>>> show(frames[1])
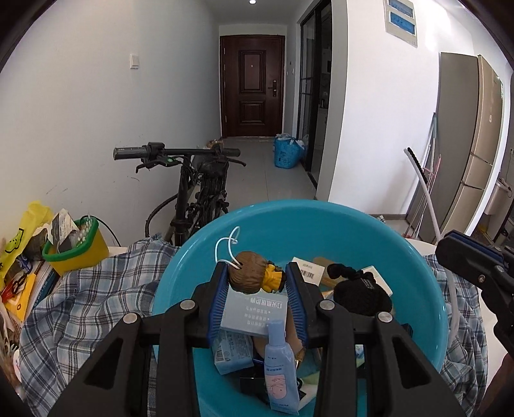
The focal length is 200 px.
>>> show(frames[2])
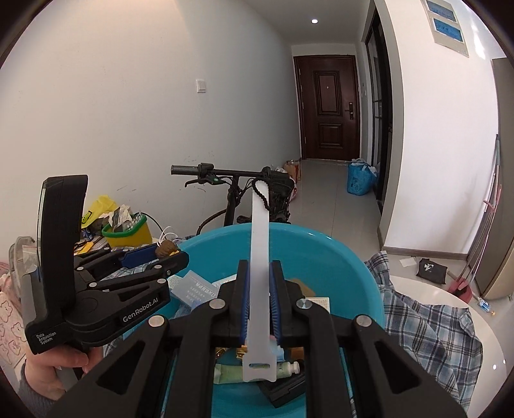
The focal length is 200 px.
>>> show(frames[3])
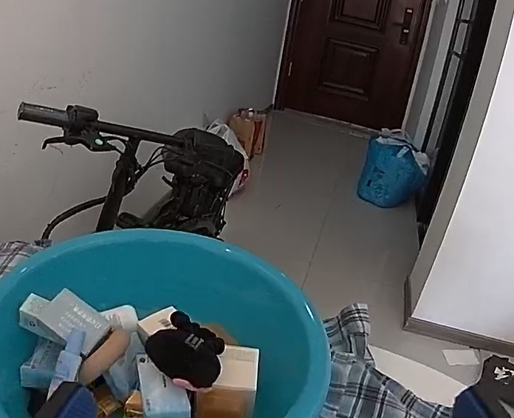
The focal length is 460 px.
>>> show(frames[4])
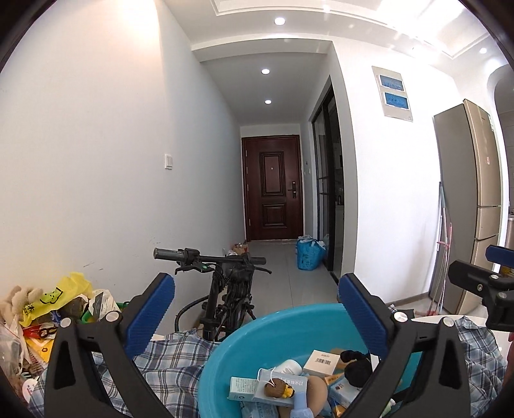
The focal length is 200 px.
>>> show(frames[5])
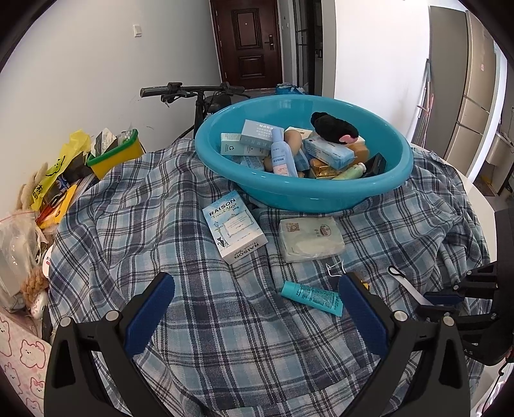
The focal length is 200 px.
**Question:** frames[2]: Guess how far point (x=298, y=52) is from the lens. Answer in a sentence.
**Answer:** I'd say 280.9cm.

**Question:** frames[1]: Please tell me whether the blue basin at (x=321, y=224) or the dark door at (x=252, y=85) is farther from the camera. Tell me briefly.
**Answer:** The dark door.

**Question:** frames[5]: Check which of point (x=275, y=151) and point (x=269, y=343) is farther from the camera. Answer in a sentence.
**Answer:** Point (x=275, y=151) is more distant.

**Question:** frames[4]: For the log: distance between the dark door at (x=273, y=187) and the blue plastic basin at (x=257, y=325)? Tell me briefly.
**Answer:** roughly 383.9cm

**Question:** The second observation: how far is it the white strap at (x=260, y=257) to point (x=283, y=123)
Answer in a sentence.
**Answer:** I'd say 292.0cm.

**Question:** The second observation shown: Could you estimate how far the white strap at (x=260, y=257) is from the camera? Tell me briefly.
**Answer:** Maybe 12.4cm.

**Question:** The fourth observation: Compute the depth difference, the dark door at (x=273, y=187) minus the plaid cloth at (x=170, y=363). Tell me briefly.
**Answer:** Around 376.8cm deeper.

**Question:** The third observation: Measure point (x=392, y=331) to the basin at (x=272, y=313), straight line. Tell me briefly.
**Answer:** Estimated: 140.6cm.

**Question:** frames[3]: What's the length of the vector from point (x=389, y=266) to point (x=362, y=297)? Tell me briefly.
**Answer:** Close to 32.4cm.

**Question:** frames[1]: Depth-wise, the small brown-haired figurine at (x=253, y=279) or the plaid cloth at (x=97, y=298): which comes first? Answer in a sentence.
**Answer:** It looks like the small brown-haired figurine is nearer.

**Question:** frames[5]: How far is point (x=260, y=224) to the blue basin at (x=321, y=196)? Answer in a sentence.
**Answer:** That's roughly 10.7cm.

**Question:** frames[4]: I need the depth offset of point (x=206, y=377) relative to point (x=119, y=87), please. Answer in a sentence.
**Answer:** Depth difference is -40.0cm.

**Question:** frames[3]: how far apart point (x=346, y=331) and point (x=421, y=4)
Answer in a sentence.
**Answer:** I'd say 382.1cm.

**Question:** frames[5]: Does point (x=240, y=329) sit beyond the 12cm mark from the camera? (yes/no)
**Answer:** yes

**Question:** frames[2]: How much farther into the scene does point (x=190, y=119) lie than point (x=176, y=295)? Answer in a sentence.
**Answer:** It's 80.3cm deeper.

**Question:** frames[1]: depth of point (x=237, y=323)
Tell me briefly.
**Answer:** Maybe 16.3cm.

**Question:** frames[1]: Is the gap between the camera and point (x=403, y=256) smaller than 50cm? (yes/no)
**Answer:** yes

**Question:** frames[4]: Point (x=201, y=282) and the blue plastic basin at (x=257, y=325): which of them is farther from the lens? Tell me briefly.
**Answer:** Point (x=201, y=282).

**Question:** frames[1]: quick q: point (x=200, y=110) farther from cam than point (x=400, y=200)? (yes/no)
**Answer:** yes

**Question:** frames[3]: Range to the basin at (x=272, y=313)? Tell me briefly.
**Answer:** Close to 48.5cm.

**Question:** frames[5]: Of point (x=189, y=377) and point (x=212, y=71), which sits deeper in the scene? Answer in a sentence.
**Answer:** It would be point (x=212, y=71).

